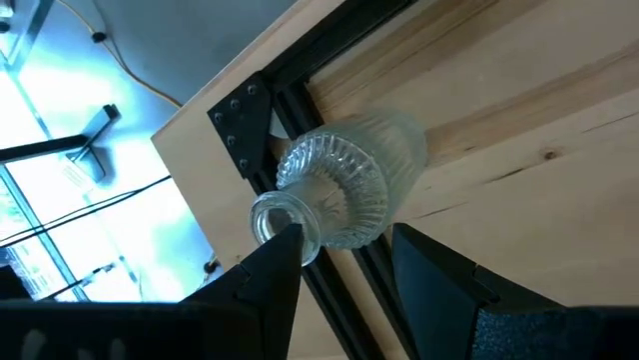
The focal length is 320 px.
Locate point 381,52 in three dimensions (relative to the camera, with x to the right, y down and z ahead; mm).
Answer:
(38, -81, 201)

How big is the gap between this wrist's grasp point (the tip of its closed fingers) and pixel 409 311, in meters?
0.030

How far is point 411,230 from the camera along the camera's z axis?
0.324 feet

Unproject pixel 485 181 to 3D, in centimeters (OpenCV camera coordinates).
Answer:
(10.1, -0.1, 19.8)

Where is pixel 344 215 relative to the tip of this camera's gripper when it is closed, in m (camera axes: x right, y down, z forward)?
(-0.001, -0.006, 0.017)

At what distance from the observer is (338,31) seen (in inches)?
7.62

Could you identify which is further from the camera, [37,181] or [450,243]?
[37,181]

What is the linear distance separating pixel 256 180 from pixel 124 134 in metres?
1.789

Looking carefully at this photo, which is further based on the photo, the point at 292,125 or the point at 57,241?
the point at 57,241

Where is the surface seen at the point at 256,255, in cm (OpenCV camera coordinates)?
(-1.6, 1.8, 7.8)

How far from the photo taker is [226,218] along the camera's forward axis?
1.001 feet

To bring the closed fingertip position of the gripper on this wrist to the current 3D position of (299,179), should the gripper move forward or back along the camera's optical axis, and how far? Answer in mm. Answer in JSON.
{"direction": "forward", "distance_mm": 20}

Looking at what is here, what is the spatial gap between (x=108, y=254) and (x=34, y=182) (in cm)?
84.8

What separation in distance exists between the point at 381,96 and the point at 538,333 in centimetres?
18.2

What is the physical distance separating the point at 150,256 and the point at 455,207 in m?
2.137

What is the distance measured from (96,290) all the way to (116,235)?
75.1 cm

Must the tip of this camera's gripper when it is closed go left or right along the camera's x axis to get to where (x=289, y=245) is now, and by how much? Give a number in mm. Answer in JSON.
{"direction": "left", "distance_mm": 19}

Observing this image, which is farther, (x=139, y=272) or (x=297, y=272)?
(x=139, y=272)

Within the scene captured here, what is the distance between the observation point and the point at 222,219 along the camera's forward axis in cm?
30.8

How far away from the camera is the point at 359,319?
0.262m

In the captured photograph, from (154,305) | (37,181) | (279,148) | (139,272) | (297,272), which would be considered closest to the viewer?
(154,305)

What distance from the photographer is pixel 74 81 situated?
178.3cm

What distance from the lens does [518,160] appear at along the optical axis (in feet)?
0.609

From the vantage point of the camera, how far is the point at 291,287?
8.2cm

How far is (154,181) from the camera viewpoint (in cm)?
171.5

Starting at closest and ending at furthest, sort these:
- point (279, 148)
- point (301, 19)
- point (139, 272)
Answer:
1. point (301, 19)
2. point (279, 148)
3. point (139, 272)

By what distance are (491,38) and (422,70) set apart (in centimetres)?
3.9
